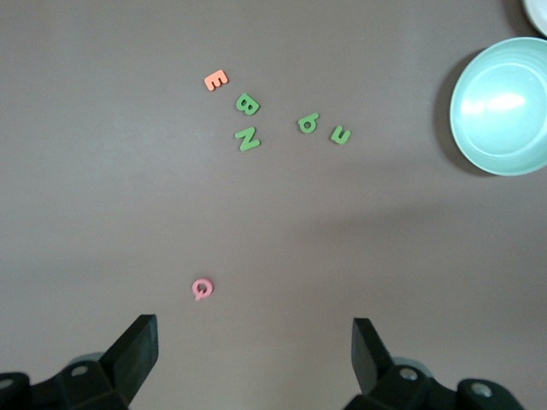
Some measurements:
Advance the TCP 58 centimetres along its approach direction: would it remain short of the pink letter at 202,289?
No
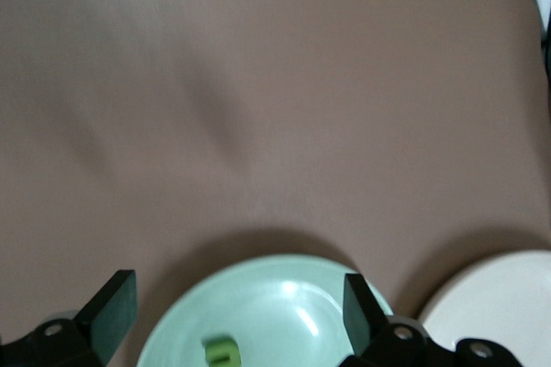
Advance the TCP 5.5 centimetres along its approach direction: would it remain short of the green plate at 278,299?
Yes
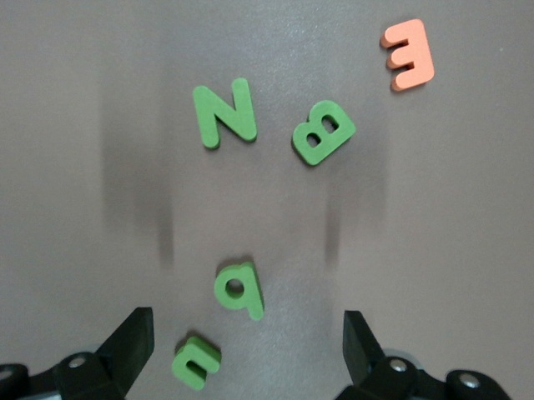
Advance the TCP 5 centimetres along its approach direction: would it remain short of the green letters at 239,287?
No
